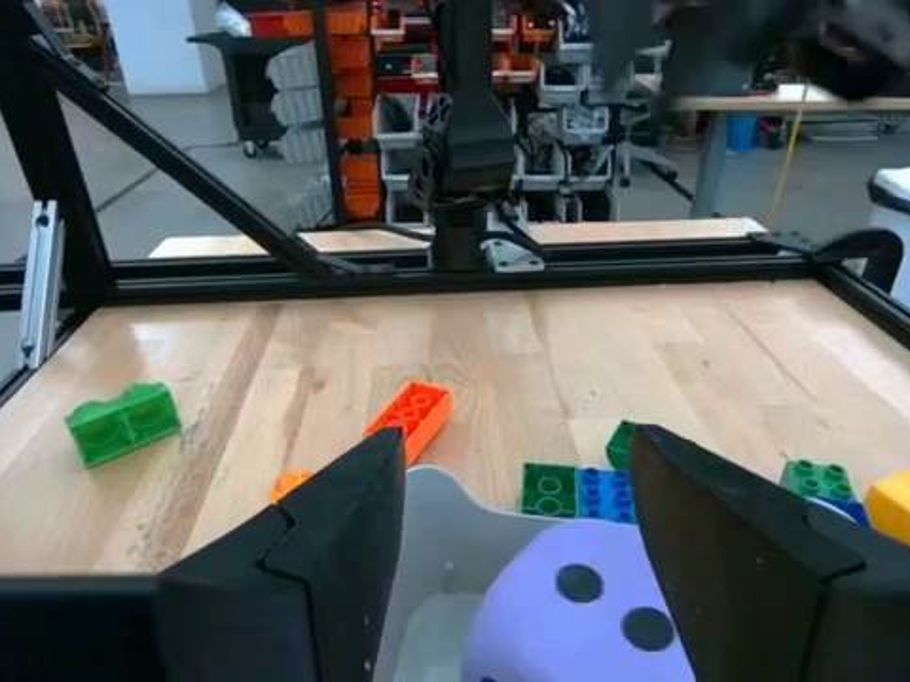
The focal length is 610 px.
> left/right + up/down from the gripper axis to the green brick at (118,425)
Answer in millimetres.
233 mm left, then 135 mm down
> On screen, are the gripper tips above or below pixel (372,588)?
above
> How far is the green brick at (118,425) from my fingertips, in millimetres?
374 mm
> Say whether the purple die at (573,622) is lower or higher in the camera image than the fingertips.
lower
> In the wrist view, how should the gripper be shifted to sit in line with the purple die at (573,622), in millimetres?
29 mm right, then 103 mm down
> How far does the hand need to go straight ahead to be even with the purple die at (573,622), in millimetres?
63 mm
